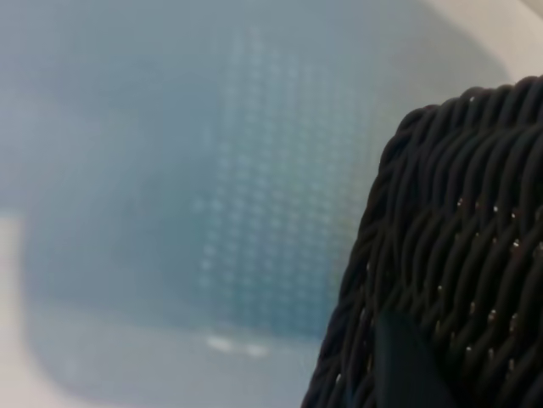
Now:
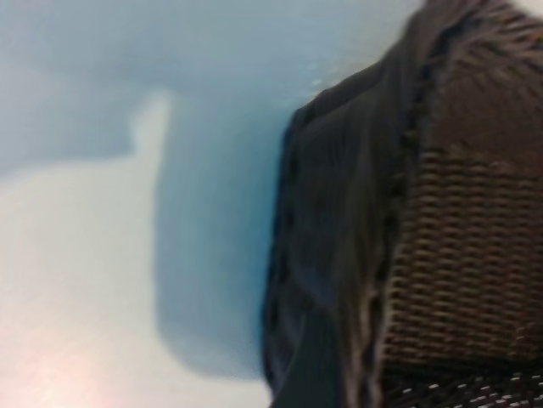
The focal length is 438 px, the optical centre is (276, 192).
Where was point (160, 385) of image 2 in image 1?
out of view
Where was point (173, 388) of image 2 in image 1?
out of view
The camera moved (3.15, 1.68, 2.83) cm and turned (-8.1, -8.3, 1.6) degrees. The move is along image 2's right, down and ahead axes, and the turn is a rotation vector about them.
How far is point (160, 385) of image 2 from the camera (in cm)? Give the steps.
Match in image 1: out of view, so can't triangulate
Depth ≈ 20.0 cm
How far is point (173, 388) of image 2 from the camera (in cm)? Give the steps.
Match in image 1: out of view, so can't triangulate
Depth ≈ 20.3 cm
